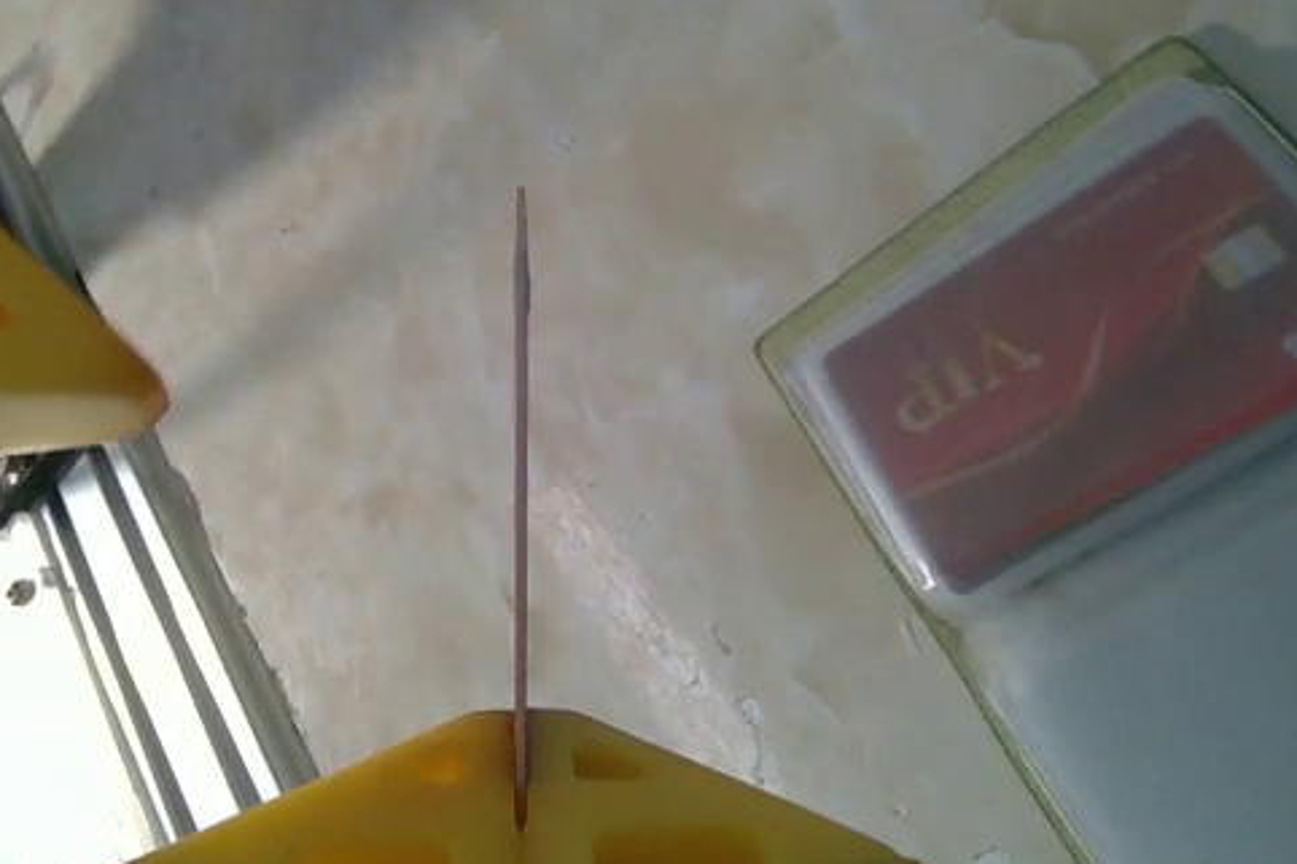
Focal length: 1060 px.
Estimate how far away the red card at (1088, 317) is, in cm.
19.9
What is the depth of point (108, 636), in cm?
37.1
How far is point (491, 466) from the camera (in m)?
0.286
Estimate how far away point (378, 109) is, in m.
0.332
